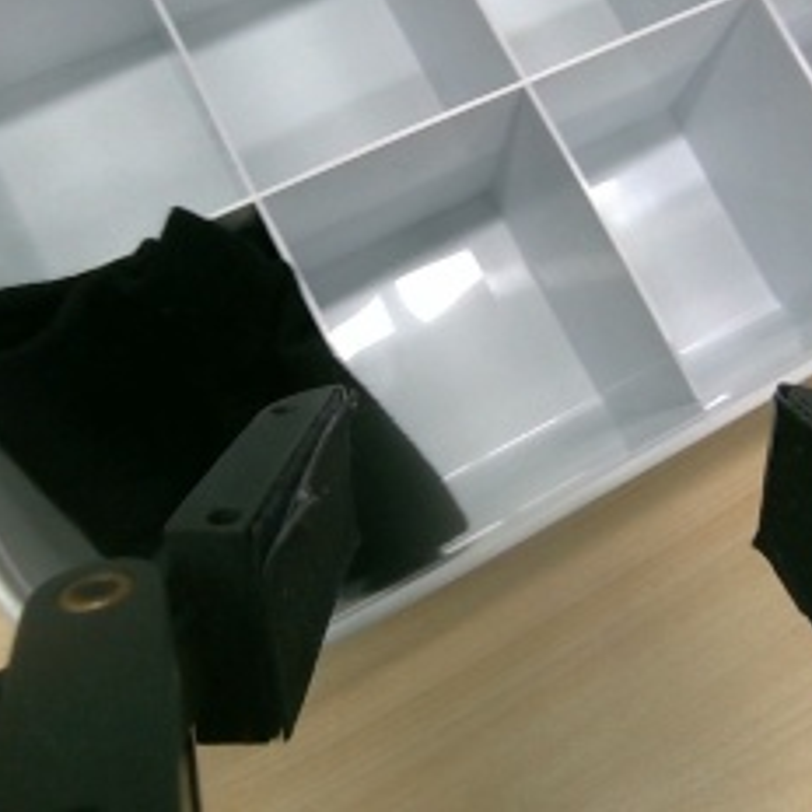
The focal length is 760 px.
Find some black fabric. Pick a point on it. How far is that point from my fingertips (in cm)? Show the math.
Where the fingertips would meet: pixel (551, 442), depth ~ 11.4 cm
Black fabric: pixel (117, 365), depth ~ 12.9 cm
Forward = object depth - fingertip depth = 12.9 - 11.4 = 1.5 cm
Right of the fingertips ~ -7.2 cm
Down from the fingertips ~ -1.2 cm
Distance = sqrt(forward**2 + right**2 + down**2) = sqrt(1.5**2 + (-7.2)**2 + (-1.2)**2) = 7.5 cm
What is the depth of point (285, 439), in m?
0.08
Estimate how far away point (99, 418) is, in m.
0.13
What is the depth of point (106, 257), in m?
0.20
